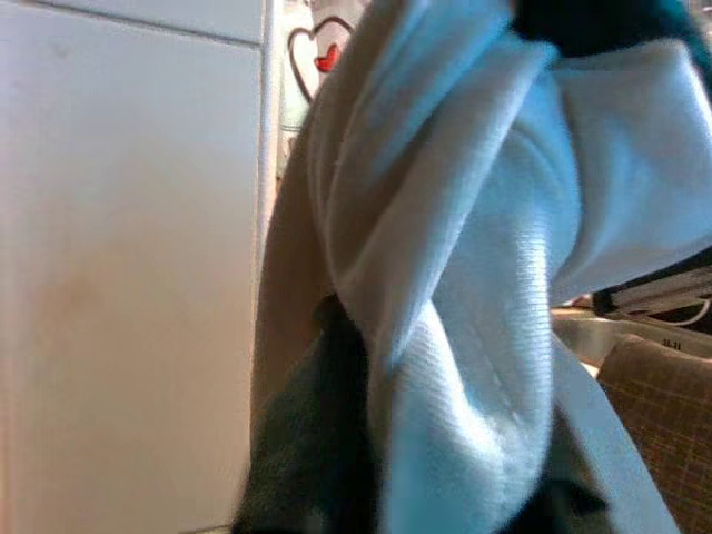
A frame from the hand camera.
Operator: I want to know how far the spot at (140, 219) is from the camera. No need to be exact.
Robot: about 9 inches
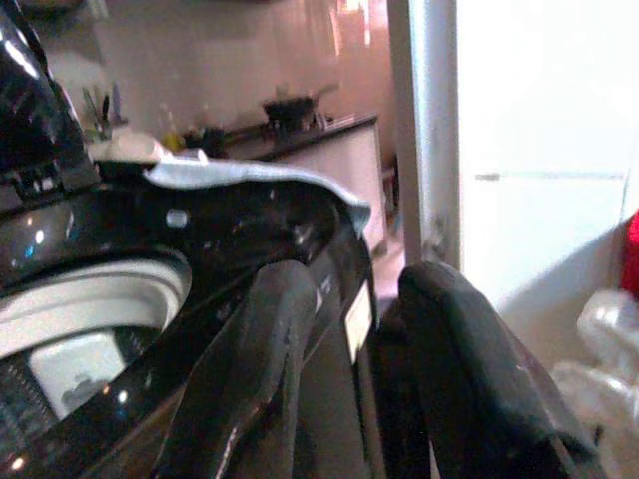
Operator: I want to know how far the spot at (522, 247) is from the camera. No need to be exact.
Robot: about 16 inches
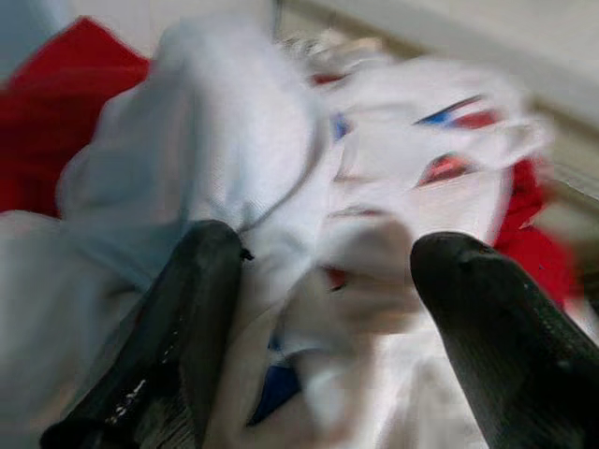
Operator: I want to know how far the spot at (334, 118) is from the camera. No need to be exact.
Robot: about 4 inches
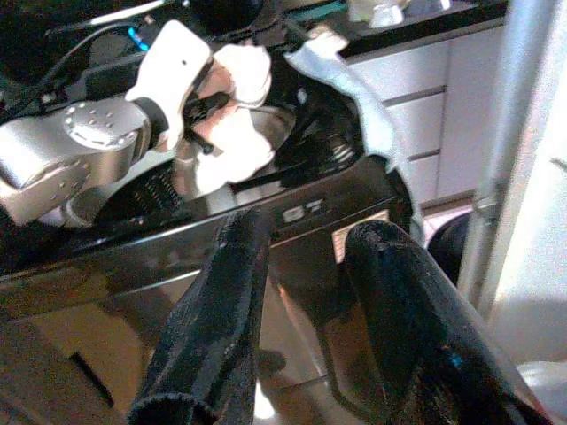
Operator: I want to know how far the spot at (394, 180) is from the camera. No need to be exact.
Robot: about 15 inches
